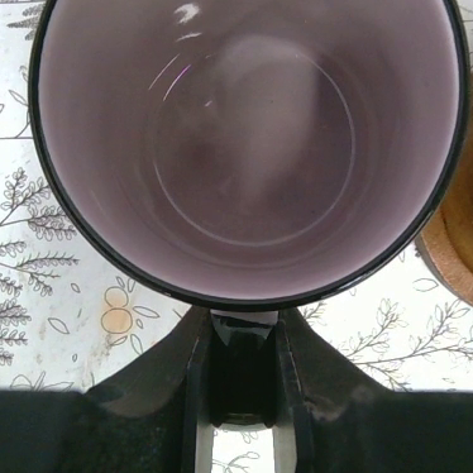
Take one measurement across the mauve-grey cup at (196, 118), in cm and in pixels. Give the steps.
True size ≈ 8.5 cm
Edge pixels: (30, 118), (467, 118)
Apparent size = 467 − 30 = 437 px
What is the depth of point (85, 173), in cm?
10.7
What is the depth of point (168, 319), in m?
0.20
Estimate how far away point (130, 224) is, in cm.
11.7
